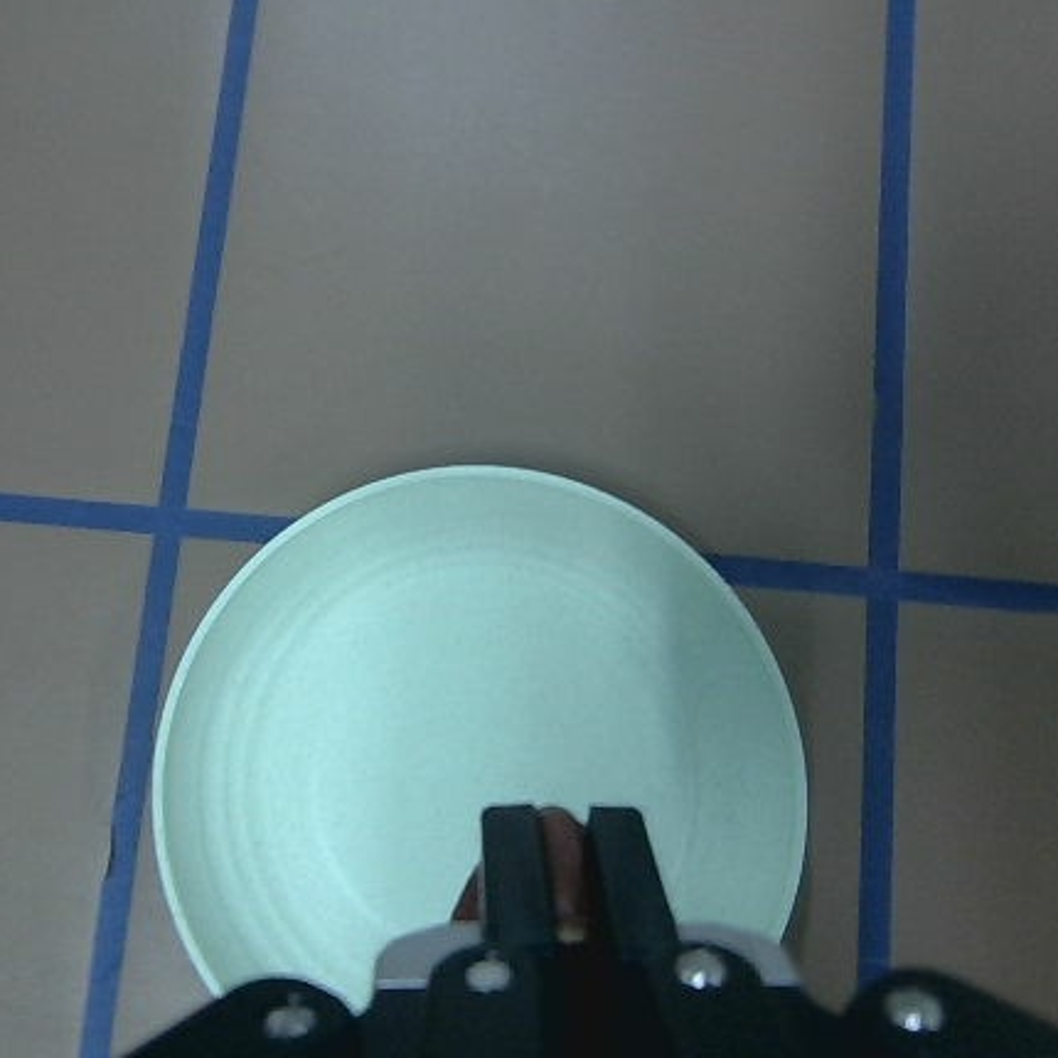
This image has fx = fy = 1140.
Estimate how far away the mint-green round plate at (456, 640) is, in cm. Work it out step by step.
Actual span ~ 19.5 cm
Edge pixels: (156, 778), (777, 672)
Span in pixels = sqrt((777 - 156)**2 + (778 - 672)**2) = 630 px
Distance = focal length * actual span / span in pixels = 1140 * 19.5 / 630 = 35.3 cm
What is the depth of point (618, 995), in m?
0.125
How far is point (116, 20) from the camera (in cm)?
43.0
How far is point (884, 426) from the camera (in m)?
0.383
